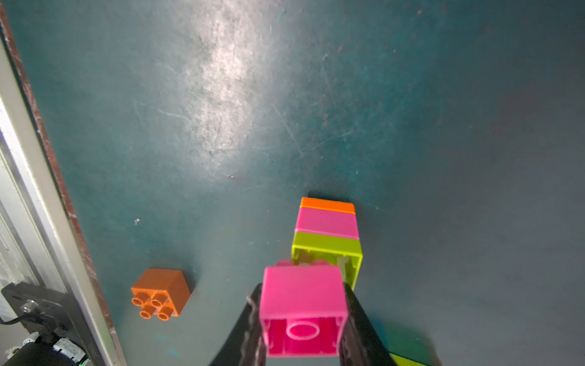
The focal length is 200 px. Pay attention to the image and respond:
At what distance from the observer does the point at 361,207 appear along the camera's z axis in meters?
0.134

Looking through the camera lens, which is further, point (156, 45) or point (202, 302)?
point (202, 302)

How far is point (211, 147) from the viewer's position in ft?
0.421

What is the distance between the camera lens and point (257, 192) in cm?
13.8

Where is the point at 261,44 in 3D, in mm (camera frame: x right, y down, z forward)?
(-18, -62, 102)

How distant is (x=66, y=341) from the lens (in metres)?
0.254

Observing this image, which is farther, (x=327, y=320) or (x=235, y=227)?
(x=235, y=227)

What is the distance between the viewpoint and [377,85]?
103 mm

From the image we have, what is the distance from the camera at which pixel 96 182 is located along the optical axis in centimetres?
15.1

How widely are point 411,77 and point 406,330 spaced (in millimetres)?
193

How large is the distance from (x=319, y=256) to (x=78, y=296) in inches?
10.85

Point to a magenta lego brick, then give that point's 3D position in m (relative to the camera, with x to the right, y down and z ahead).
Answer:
(303, 304), at (0.002, 0.042, 0.073)

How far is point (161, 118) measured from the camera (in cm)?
12.4

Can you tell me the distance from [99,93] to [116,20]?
1.65 inches

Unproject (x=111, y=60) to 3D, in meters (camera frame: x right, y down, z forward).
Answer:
(-0.104, -0.061, 0.113)

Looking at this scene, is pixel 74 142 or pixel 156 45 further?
pixel 74 142

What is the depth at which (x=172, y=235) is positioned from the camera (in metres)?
0.165

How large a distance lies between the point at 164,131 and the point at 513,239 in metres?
0.231
